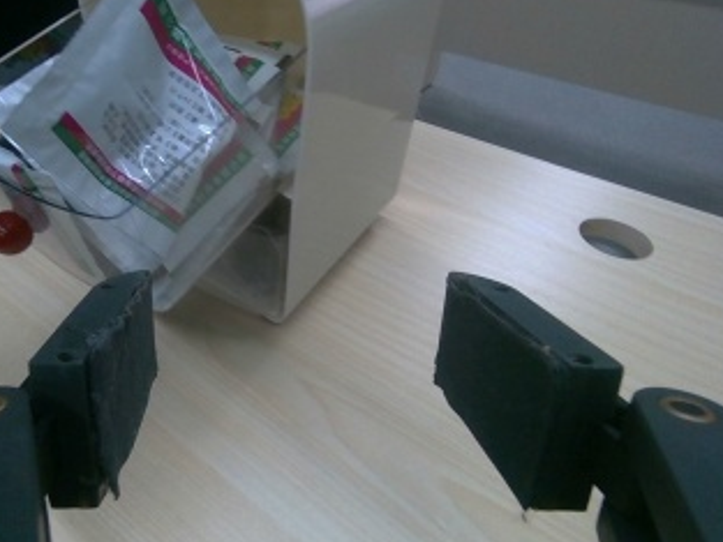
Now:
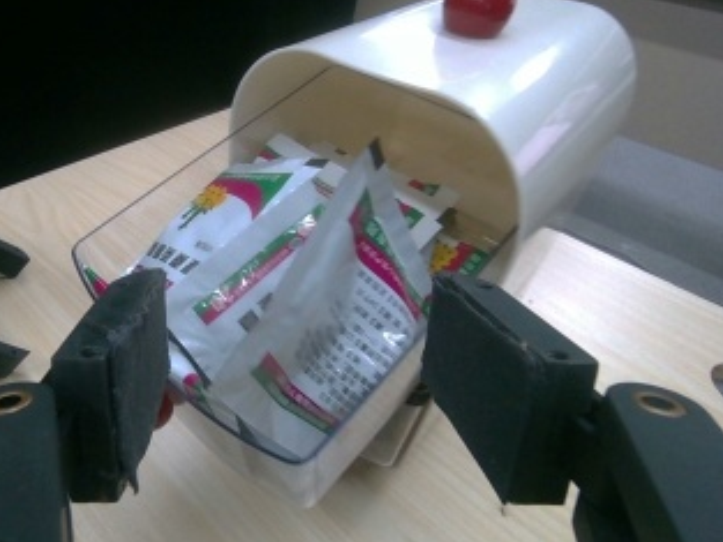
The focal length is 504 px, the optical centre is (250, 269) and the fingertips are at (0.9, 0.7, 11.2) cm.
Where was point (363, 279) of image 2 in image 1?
[175, 79]
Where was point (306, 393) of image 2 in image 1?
[128, 175]
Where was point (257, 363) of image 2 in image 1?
[55, 119]
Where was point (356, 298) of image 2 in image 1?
[170, 96]
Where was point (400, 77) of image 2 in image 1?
out of view
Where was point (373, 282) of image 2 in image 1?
[184, 81]
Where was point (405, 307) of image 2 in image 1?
[219, 105]
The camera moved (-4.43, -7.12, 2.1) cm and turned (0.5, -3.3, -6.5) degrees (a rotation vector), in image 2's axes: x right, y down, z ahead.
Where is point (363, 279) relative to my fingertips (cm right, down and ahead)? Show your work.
In image 1: (175, 79)
Lens distortion: small
Without the rotation = (175, 79) rotated by (-0.5, 3.3, 6.5) degrees = (226, 79)
Parallax in y = 79 - 279 = -200 px
Pixels from centre = 79 - 269 = -190 px
Depth = (focal length * move down - pixels from centre * move ahead) / parallax = (504 * (-7.12) - (-190) * 2.1) / (-200) = (-3588.48 - (-399)) / (-200) = -3189.48 / (-200) = 15.9 cm
Right of the camera = (x - centre x) * depth / focal length = (363 - 250) * 15.9 / 504 = 3.6 cm
Down from the camera = (y - centre y) * depth / focal length = (279 - 269) * 15.9 / 504 = 0.3 cm
From the fingertips = (right, down, depth) - fingertips = (3.6, 0.3, 15.9) - (0.9, 0.7, 11.2) = (2.7, -0.4, 4.7) cm
Between the fingers? no
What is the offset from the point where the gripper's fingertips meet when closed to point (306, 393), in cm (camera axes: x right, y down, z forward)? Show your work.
In image 1: (128, 175)
Lens distortion: small
Without the rotation = (128, 175) rotated by (-0.5, 3.3, 6.5) degrees = (169, 169)
Parallax in y = 169 - 393 = -224 px
Pixels from centre = 169 - 269 = -100 px
Depth = (focal length * move down - pixels from centre * move ahead) / parallax = (504 * (-7.12) - (-100) * 2.1) / (-224) = (-3588.48 - (-210)) / (-224) = -3378.48 / (-224) = 15.1 cm
Right of the camera = (x - centre x) * depth / focal length = (306 - 250) * 15.1 / 504 = 1.7 cm
Down from the camera = (y - centre y) * depth / focal length = (393 - 269) * 15.1 / 504 = 3.7 cm
From the fingertips = (right, down, depth) - fingertips = (1.7, 3.7, 15.1) - (0.9, 0.7, 11.2) = (0.8, 3.0, 3.9) cm
Between the fingers? no
